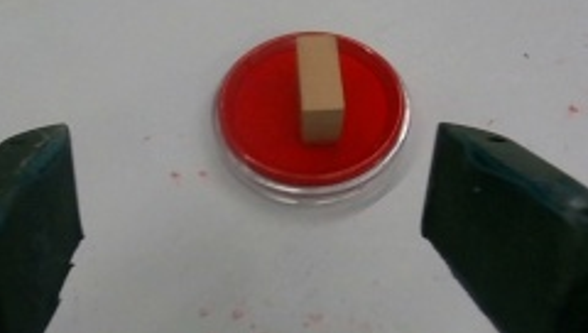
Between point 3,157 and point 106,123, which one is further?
point 106,123

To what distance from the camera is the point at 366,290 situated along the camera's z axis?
0.196 metres

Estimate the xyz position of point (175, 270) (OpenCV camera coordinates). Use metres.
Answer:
(-0.046, 0.040, 0.199)

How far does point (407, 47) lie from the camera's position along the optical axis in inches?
9.98

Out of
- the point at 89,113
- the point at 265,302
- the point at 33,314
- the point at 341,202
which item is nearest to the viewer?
the point at 33,314

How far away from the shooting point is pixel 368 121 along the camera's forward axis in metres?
0.217

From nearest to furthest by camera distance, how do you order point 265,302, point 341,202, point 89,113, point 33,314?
point 33,314 < point 265,302 < point 341,202 < point 89,113

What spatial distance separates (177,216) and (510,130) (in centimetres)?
14.1

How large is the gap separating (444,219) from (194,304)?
11.4 centimetres

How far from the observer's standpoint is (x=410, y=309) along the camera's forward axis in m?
0.193

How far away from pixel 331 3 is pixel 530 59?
9.3 centimetres

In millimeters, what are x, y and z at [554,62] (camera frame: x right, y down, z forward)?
(112, -45, 249)

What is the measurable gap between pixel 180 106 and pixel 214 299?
91 mm

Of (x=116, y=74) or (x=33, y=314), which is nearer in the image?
(x=33, y=314)

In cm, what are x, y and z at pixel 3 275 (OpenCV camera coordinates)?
(-4.2, 1.6, 7.1)

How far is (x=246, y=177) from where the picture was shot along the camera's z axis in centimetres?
21.6

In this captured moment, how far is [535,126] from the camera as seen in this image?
0.232 m

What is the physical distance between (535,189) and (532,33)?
0.194 metres

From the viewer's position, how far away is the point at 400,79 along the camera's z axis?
0.224 metres

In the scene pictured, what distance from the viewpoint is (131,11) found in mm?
269

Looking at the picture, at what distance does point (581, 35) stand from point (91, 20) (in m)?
0.231

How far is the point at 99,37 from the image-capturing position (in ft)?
0.851

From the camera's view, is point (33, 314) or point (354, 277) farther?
point (354, 277)
